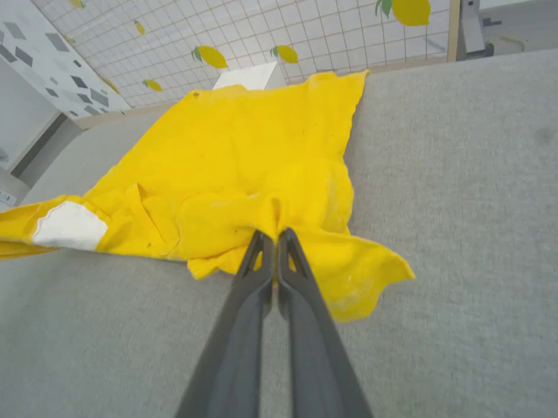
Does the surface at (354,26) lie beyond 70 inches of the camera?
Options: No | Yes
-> No
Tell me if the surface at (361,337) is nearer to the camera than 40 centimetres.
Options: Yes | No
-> Yes
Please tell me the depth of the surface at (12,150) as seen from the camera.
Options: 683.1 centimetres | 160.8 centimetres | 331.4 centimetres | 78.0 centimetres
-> 160.8 centimetres
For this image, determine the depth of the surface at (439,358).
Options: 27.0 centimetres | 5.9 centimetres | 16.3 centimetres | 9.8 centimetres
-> 16.3 centimetres
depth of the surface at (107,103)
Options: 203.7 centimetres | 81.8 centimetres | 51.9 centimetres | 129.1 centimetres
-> 129.1 centimetres
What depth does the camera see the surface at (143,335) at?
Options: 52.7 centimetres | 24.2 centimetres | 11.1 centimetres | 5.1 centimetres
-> 24.2 centimetres
